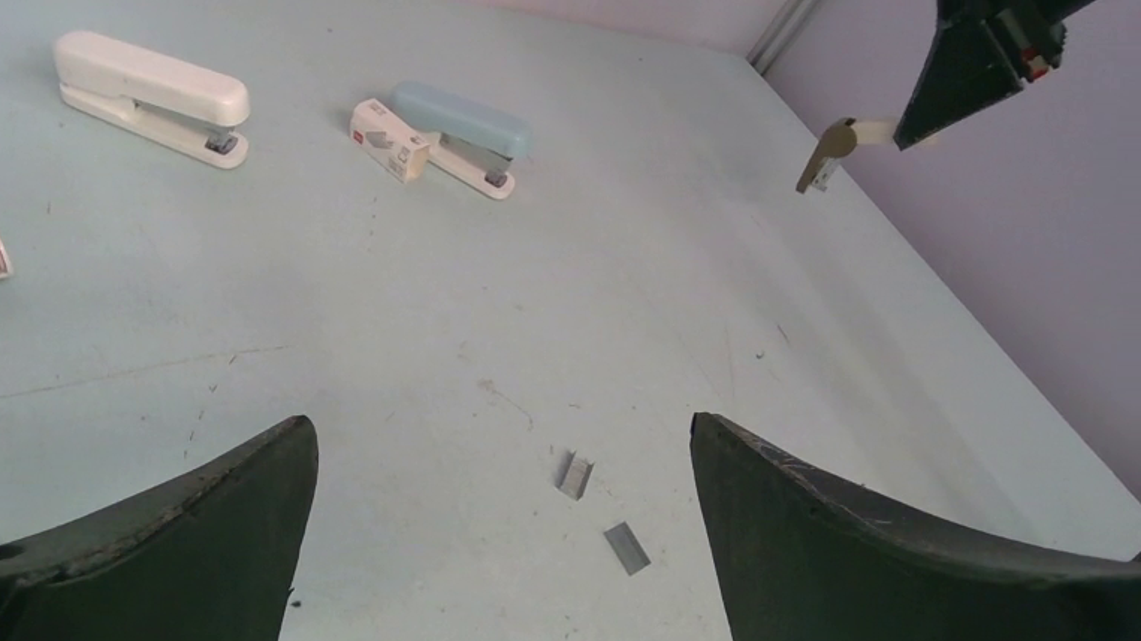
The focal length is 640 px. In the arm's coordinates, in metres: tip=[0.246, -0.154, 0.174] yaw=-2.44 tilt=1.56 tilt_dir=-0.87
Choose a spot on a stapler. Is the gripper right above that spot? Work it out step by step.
Stapler: at (174, 102)
Going straight down, the gripper lands at: (356, 630)
Error right in the image ~ -0.151 m
Error up in the image ~ 0.256 m
Image right, in the arm's axes = (cos(yaw), sin(yaw)) = (cos(-2.44), sin(-2.44)) = (-0.764, -0.645)
Image up, in the arm's axes = (-sin(yaw), cos(yaw)) = (0.645, -0.764)
Move = error right * image right + error up * image up = -0.151 * (-0.764, -0.645) + 0.256 * (0.645, -0.764) = (0.280, -0.098) m
Target = tip + move = (0.246, -0.154) + (0.280, -0.098) = (0.526, -0.252) m
Length of the move = sqrt(0.280**2 + (-0.098)**2) = 0.297 m
Lined up (within 0.02 m)? 0.297 >= 0.02, so no
